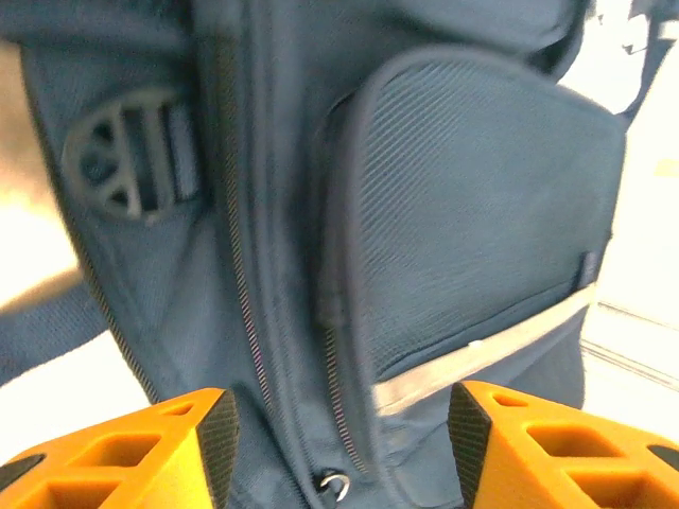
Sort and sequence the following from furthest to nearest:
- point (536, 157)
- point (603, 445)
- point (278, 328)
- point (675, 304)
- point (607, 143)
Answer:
point (675, 304) > point (607, 143) > point (536, 157) > point (278, 328) > point (603, 445)

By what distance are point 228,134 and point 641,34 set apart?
0.26 m

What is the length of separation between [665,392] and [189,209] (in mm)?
707

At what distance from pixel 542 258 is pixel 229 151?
0.16 m

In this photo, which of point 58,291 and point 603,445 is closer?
point 603,445

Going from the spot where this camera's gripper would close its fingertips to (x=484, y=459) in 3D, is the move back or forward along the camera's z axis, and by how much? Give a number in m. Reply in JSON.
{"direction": "back", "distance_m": 0.022}

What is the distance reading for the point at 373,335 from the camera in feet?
0.42

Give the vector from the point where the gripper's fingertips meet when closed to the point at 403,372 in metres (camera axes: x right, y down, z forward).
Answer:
(0.023, 0.007, 0.047)

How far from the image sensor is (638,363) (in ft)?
1.96

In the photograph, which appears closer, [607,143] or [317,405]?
[317,405]

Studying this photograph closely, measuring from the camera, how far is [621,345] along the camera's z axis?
0.61m

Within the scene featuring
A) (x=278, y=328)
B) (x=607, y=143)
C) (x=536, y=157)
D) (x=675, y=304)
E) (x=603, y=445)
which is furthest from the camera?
(x=675, y=304)

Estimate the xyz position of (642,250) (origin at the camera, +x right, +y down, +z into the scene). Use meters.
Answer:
(0.465, -0.002, 0.619)

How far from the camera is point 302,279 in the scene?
0.393 ft

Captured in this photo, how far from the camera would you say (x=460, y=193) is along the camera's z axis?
0.451 feet

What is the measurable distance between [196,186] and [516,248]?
130 mm

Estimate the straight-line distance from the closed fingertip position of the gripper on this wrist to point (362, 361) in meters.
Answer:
0.03

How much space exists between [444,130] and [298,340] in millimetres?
77

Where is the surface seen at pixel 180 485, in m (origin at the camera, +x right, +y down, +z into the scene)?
(-0.025, 0.037, 0.066)

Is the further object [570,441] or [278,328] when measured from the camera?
[278,328]

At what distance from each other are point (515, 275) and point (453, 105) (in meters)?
0.09

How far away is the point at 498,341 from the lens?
0.18 meters

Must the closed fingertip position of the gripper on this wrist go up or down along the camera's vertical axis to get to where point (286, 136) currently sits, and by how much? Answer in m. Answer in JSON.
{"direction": "up", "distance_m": 0.064}

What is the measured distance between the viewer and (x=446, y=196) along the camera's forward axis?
0.437 ft

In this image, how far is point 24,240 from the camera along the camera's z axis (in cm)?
12.8

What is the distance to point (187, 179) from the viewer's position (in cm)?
11.9

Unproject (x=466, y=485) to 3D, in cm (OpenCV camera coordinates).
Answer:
(2.7, 4.8, 8.3)
